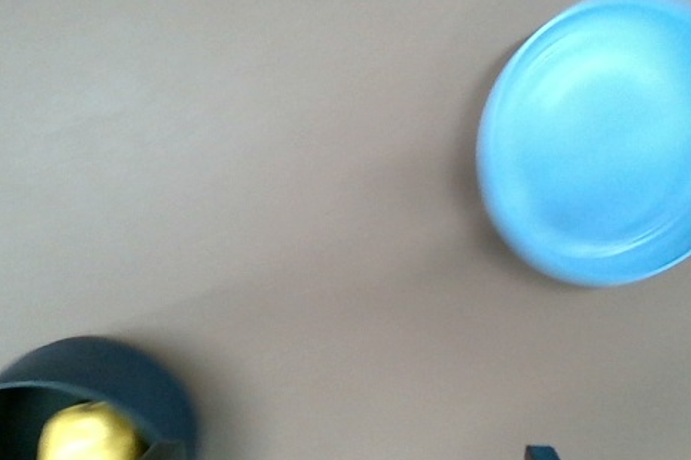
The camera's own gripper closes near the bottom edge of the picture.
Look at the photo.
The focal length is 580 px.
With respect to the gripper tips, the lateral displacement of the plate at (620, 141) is 176 mm right.
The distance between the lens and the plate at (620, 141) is 419 mm.
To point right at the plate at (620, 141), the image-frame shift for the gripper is up.
